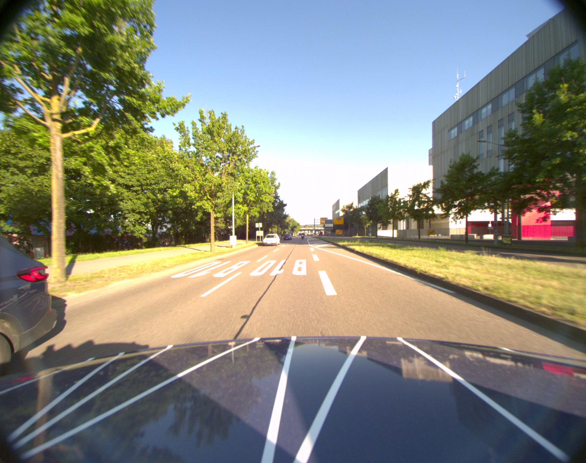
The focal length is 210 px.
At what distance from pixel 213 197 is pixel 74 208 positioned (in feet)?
32.9

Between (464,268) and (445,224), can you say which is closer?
(464,268)

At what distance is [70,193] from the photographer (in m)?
15.1

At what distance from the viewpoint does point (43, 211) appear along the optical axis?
12.8m

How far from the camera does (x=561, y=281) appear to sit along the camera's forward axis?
17.9ft

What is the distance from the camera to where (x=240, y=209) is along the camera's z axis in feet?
83.4

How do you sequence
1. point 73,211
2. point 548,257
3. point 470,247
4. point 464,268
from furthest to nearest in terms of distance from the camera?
1. point 470,247
2. point 73,211
3. point 548,257
4. point 464,268

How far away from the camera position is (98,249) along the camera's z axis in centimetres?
2013

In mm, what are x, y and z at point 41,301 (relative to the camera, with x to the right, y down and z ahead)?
(-3090, 825, 2515)

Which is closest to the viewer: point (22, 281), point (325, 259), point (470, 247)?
point (22, 281)

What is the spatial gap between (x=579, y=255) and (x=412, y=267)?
49.3 feet

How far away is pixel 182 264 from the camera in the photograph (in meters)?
10.5

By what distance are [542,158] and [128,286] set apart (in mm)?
28046

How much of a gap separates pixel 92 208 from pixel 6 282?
61.1 ft

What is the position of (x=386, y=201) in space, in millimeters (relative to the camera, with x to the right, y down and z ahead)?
(19616, -6960, 43742)

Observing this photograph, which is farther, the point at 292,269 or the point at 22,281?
the point at 292,269

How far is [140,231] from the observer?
19.5 meters

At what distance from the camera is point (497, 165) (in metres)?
27.5

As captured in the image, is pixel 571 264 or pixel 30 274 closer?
pixel 30 274

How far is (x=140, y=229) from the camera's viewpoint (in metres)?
19.4

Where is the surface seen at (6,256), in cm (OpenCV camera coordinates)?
(-332, 26, 237)

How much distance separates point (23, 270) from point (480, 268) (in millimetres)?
11357

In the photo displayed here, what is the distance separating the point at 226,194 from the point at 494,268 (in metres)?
15.2
